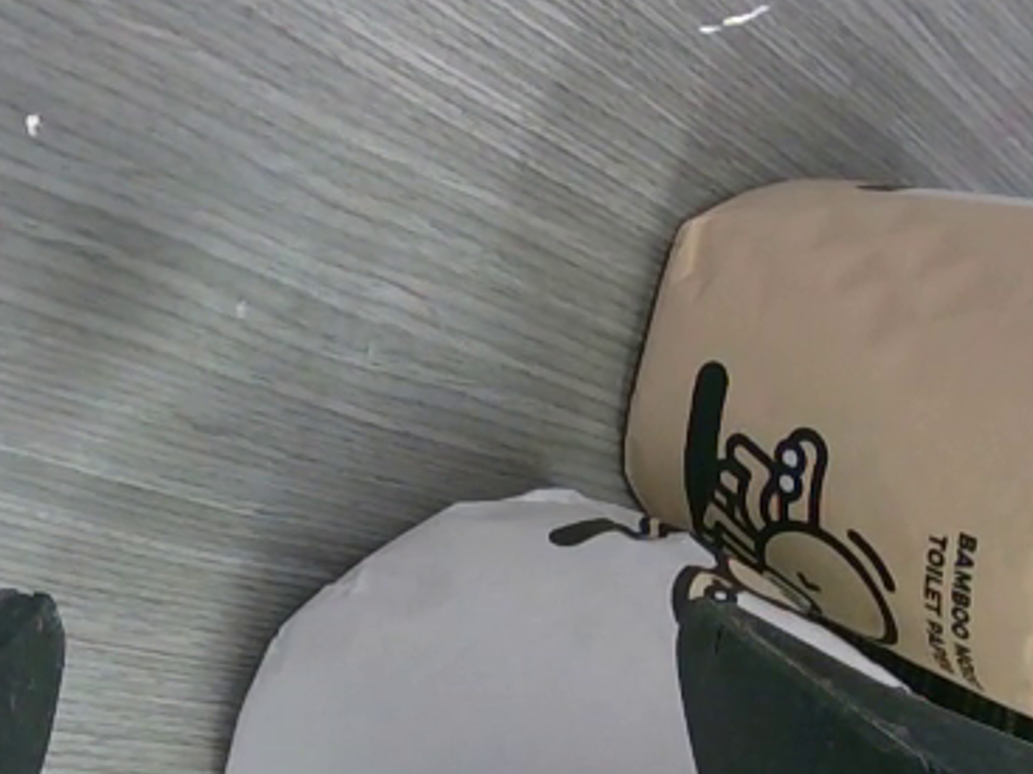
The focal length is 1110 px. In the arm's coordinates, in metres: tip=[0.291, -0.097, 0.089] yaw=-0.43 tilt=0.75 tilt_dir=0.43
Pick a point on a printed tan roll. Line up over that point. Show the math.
Printed tan roll: at (966, 426)
Where the gripper would land: (161, 465)
Offset right in the image ≈ 0.117 m
Offset up in the image ≈ 0.012 m
Image right, in the arm's axes = (cos(yaw), sin(yaw)) = (cos(-0.43), sin(-0.43)) = (0.909, -0.417)
Image up, in the arm's axes = (-sin(yaw), cos(yaw)) = (0.417, 0.909)
Move = offset right * image right + offset up * image up = 0.117 * (0.909, -0.417) + 0.012 * (0.417, 0.909) = (0.111, -0.038) m
Goal = tip + move = (0.291, -0.097) + (0.111, -0.038) = (0.402, -0.135) m
Distance to move = sqrt(0.111^2 + (-0.038)^2) = 0.117 m
Already lined up (within 0.02 m)? 0.117 >= 0.02, so no
